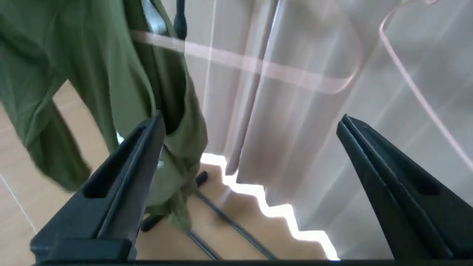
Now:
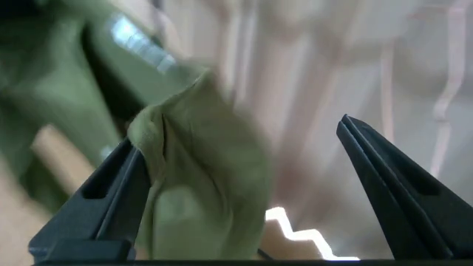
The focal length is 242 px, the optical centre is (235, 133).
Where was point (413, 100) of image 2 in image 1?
[449, 104]
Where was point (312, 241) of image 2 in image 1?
[318, 242]
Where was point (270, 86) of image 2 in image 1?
[291, 78]
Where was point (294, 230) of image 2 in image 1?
[302, 229]
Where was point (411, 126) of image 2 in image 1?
[442, 132]
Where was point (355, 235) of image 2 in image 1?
[365, 240]
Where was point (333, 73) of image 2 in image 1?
[362, 68]
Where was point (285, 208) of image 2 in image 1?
[292, 205]
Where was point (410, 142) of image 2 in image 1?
[439, 149]
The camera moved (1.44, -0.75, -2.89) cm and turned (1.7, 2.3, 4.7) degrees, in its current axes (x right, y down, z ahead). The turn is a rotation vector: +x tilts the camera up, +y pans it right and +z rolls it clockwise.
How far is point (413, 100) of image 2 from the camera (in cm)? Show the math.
In image 1: (449, 104)
Lens distortion: small
With the camera's turn undone = (449, 104) rotated by (-1.7, -2.3, -4.7) degrees = (429, 96)
Disparity in x = 429 - 413 = 16 px
Pixels from centre = 429 - 235 = 194 px
Depth = (focal length · move right - pixels from centre · move ahead) / disparity = (242 · 1.44 - 194 · (-2.89)) / 16 = (348.48 - (-560.66)) / 16 = 909.14 / 16 = 56.8 cm
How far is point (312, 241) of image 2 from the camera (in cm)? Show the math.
In image 1: (318, 242)
Lens distortion: small
With the camera's turn undone = (318, 242) rotated by (-1.7, -2.3, -4.7) degrees = (317, 242)
Disparity in x = 317 - 312 = 5 px, too small to triangulate
Estimated depth ≈ 101.5 cm
